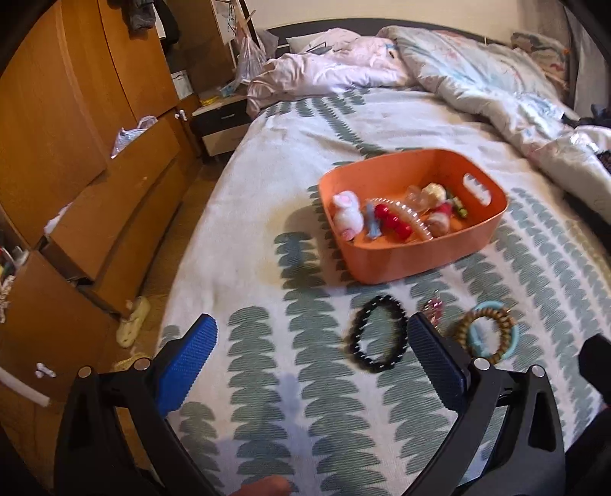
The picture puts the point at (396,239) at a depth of 10 in.
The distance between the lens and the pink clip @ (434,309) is 8 in.
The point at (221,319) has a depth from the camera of 9 in.
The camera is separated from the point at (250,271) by 11 in.
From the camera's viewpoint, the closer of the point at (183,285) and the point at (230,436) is the point at (230,436).
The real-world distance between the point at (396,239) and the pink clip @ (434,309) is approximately 4 in.
